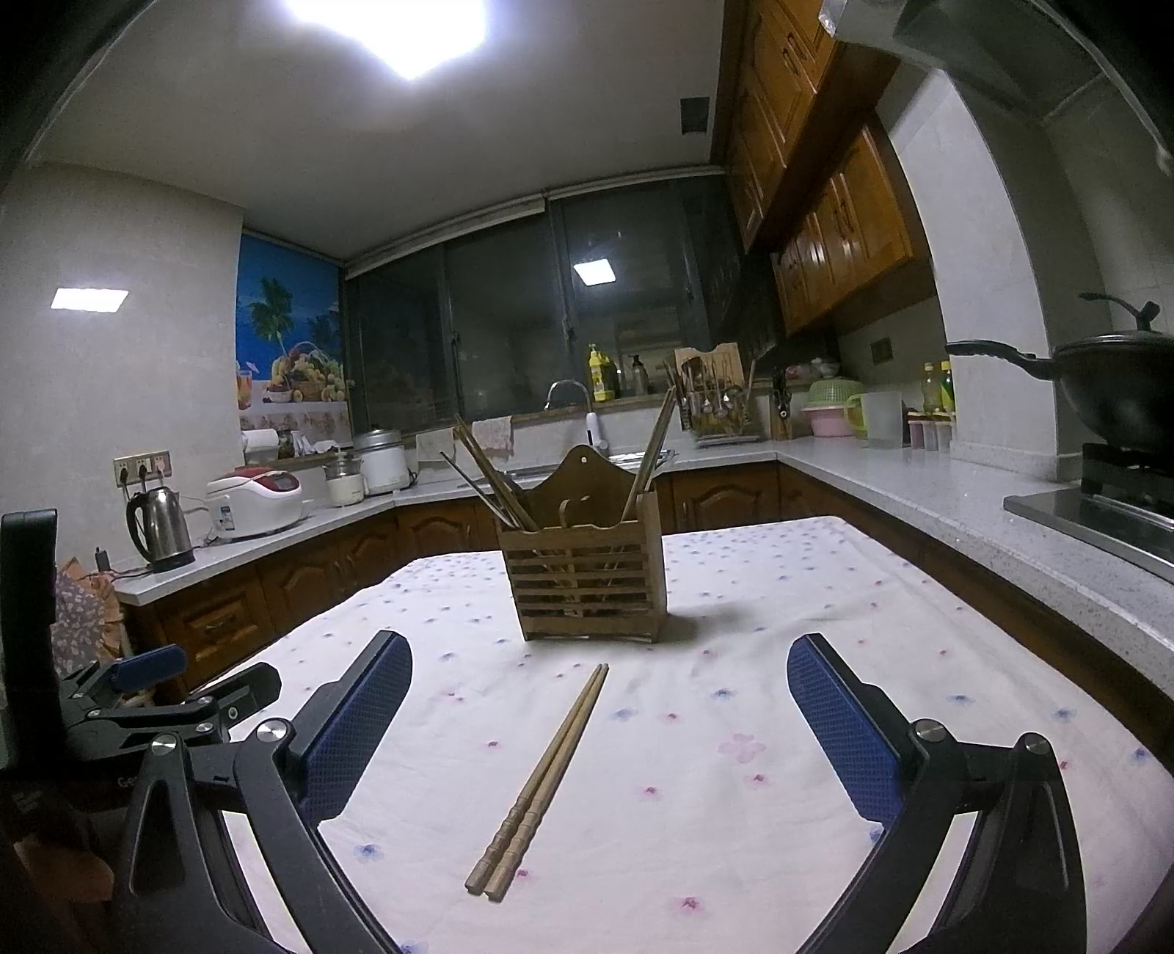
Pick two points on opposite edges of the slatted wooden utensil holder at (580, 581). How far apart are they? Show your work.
Physical span ≈ 18.8 cm
Edge pixels: (573, 449), (588, 637)
Apparent span = √((588 - 573)² + (637 - 449)²) = 189 px
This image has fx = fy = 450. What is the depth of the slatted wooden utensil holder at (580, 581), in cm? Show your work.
Depth = focal length × physical span / apparent span = 450 × 18.8 / 189 = 44.8 cm
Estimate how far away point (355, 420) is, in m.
2.34
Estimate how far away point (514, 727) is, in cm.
29.5
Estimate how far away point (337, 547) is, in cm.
131.4
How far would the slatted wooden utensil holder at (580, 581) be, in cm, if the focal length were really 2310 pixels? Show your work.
Depth = focal length × physical span / apparent span = 2310 × 18.8 / 189 = 229.8 cm
